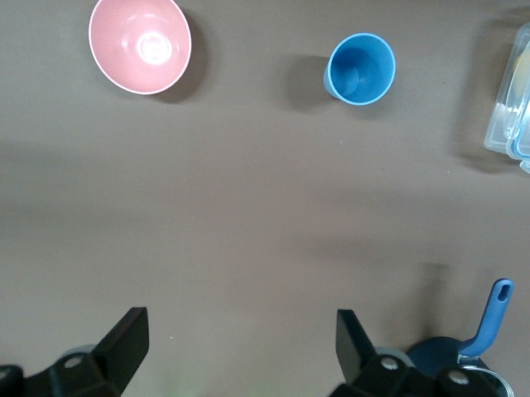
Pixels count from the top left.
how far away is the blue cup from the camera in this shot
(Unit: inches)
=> 19.2
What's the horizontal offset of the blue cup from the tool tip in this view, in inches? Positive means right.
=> 6.1
